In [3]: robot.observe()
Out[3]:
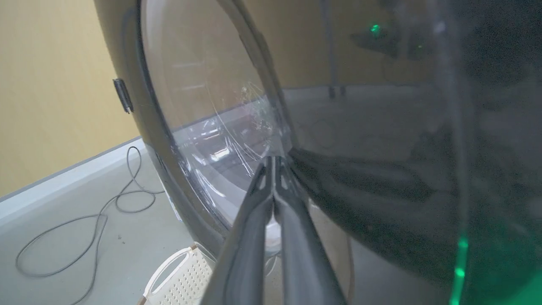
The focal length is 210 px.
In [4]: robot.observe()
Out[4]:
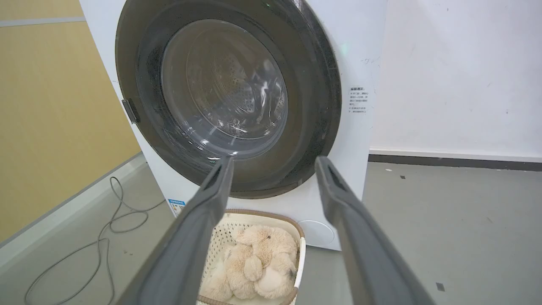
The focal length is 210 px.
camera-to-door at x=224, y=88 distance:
49 centimetres
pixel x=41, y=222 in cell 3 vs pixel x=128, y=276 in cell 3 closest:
pixel x=128, y=276 in cell 3
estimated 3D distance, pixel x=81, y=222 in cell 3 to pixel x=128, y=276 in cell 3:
33 centimetres
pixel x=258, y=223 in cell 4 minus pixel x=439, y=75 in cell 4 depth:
-11 centimetres
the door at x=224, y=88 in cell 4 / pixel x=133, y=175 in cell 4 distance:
99 centimetres
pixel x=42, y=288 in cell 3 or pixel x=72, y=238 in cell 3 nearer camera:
pixel x=42, y=288 in cell 3
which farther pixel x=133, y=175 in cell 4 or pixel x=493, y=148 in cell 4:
pixel x=133, y=175 in cell 4
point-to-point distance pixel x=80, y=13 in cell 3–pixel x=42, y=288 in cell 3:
89 centimetres
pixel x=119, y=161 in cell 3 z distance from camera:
100 centimetres
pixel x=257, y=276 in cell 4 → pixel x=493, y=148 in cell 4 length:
100 centimetres
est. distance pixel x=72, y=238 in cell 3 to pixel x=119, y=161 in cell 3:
43 centimetres
